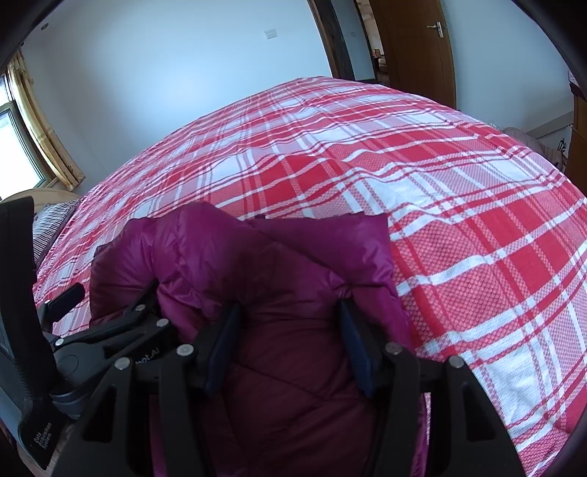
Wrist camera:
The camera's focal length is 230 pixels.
Question: which one closer to camera, the point at <261, 258> or the point at <263, 117>?
Options: the point at <261, 258> | the point at <263, 117>
Answer: the point at <261, 258>

Question: Would you say the point at <400, 254> lies more than 7 cm from where the camera is?
Options: No | Yes
Answer: Yes

Question: I want the one farther from the camera, the point at <434, 297> or the point at <126, 350>.
Options: the point at <126, 350> | the point at <434, 297>
Answer: the point at <434, 297>

Question: How far away does the point at <317, 302> sit from the point where this was shot?
Options: 5.1 cm | 10.9 cm
Answer: 10.9 cm

Question: If you measured straight from the point at <263, 117> to the point at <212, 233> with a ruler, what would you get?
Options: 23.5 cm | 95.8 cm | 193.4 cm | 47.4 cm
Answer: 47.4 cm

Question: What's the depth to the point at <212, 233>?
Options: 11.5 cm | 18.5 cm | 7.1 cm
Answer: 11.5 cm

Question: Using depth, how far is the point at <126, 350> from the point at <317, 302>?
Options: 37.2 cm | 5.2 cm | 10.0 cm | 19.3 cm
Answer: 10.0 cm

